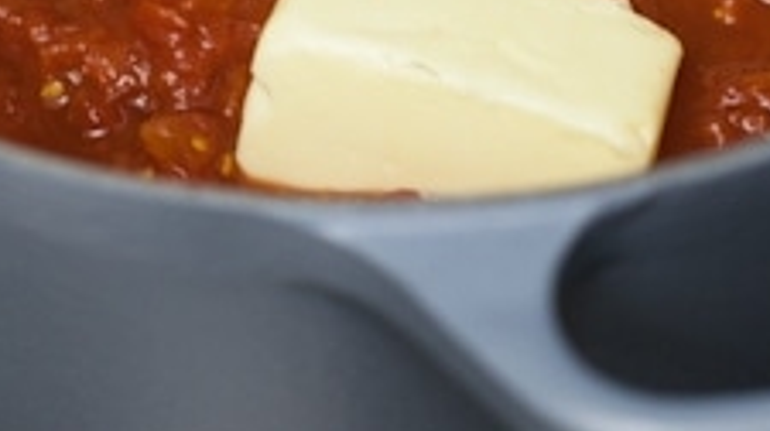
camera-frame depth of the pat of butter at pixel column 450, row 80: 51.2cm
